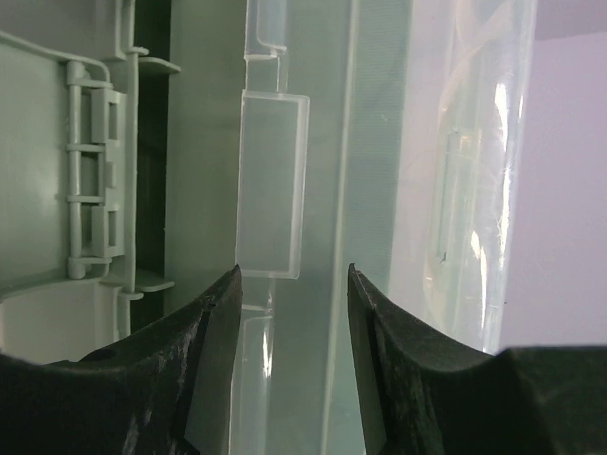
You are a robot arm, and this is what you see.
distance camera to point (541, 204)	55.9 centimetres
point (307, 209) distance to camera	17.2 centimetres
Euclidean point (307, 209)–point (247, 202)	2.6 centimetres
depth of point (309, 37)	16.6 centimetres
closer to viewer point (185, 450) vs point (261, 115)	Point (185, 450)
